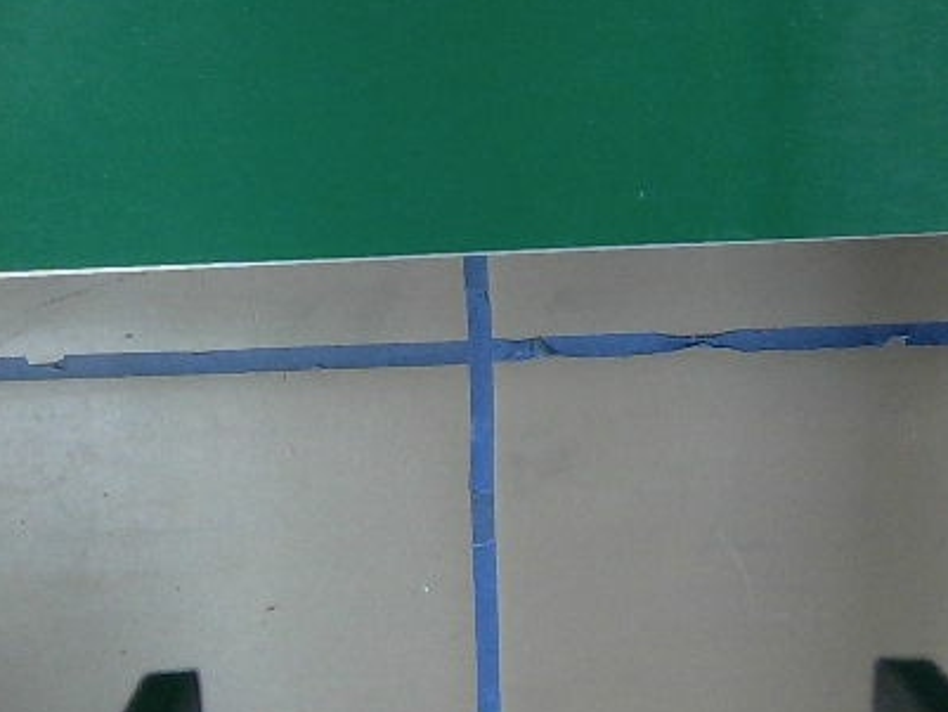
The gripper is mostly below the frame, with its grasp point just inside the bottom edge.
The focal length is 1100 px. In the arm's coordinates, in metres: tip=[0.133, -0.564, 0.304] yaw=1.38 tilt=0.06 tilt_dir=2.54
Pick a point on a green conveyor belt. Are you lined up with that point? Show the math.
Green conveyor belt: at (138, 48)
Where the gripper would land: (463, 386)
Error right in the picture ≈ -0.112 m
Error up in the picture ≈ 0.132 m
Picture right, in the arm's axes = (cos(yaw), sin(yaw)) = (cos(1.38), sin(1.38)) = (0.190, 0.982)
Picture up, in the arm's axes = (-sin(yaw), cos(yaw)) = (-0.982, 0.190)
Move = error right * picture right + error up * picture up = -0.112 * (0.190, 0.982) + 0.132 * (-0.982, 0.190) = (-0.151, -0.085) m
Target = tip + move = (0.133, -0.564) + (-0.151, -0.085) = (-0.018, -0.649) m
Length of the move = sqrt((-0.151)^2 + (-0.085)^2) = 0.173 m
Lined up (within 0.02 m)? 0.173 >= 0.02, so no
